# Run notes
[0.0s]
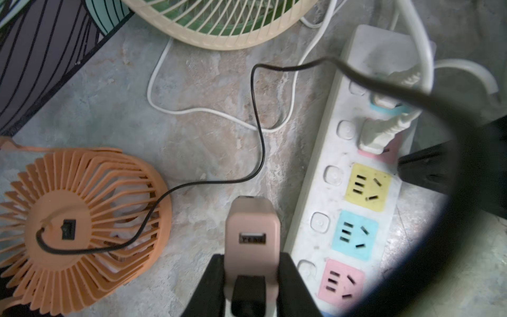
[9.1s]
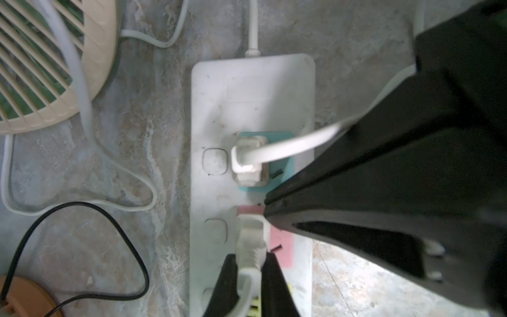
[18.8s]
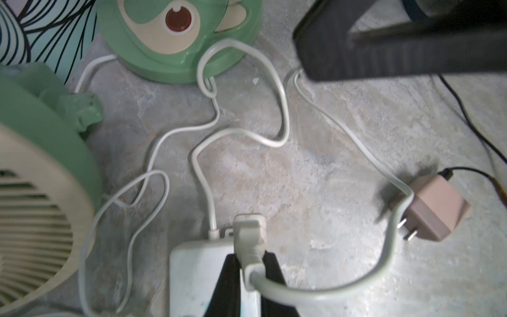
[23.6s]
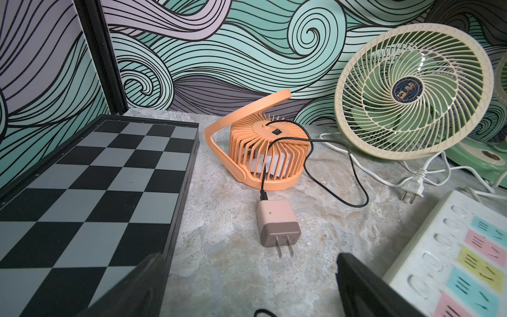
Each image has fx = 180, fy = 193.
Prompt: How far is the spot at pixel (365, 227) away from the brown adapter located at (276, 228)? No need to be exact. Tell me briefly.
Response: The distance is about 5 inches.

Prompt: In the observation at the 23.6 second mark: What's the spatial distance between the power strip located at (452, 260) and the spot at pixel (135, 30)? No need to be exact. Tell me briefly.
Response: They're about 24 inches apart.

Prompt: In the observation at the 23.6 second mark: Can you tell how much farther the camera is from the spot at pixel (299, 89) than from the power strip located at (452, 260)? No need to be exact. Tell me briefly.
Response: Around 11 inches deeper.

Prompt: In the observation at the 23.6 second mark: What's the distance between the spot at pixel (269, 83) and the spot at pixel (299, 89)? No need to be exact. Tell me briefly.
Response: Somewhere around 3 inches.

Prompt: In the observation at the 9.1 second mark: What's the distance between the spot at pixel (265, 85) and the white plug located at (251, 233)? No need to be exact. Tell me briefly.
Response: Around 3 inches, point to point.

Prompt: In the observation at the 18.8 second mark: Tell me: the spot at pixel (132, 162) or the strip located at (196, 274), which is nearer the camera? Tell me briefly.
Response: The strip located at (196, 274) is nearer the lens.

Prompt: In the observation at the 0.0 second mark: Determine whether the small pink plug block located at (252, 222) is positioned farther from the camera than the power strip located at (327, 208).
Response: No

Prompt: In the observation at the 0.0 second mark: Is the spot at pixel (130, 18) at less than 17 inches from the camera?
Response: Yes

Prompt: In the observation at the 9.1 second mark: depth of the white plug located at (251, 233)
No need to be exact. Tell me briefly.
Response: Somewhere near 4 inches.

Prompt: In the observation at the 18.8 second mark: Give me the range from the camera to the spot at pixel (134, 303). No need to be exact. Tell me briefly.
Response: Somewhere near 7 inches.

